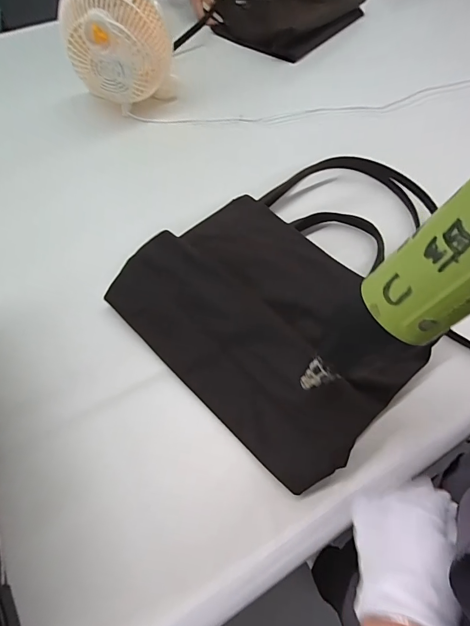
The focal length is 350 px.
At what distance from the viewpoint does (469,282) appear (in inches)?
8.93

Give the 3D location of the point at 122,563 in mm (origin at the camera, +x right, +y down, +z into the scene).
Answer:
(-118, 266, 366)

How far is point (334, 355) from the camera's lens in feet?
1.434

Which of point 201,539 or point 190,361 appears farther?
point 190,361

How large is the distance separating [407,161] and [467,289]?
32.40 inches

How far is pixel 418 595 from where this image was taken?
259 mm

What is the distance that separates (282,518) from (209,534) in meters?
0.083

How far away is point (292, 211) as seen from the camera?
24.73 inches

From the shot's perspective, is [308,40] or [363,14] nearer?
[308,40]

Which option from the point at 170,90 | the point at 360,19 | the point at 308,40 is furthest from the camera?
the point at 360,19

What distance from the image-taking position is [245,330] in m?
0.472

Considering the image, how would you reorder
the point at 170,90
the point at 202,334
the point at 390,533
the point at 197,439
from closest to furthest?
the point at 390,533 < the point at 197,439 < the point at 202,334 < the point at 170,90

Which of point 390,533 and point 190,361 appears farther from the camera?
point 190,361

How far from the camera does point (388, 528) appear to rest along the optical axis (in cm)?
30.3

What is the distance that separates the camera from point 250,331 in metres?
0.470

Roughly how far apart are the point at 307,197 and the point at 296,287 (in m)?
0.218

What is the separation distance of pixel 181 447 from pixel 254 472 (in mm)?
93

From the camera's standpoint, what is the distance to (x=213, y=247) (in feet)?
1.754

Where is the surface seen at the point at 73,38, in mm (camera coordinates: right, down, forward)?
(-280, -475, 620)

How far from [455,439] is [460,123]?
798 millimetres

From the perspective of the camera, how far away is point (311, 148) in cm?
83.7

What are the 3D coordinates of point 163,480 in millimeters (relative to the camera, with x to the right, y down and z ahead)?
(-84, 198, 410)

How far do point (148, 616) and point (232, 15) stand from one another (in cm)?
123.4
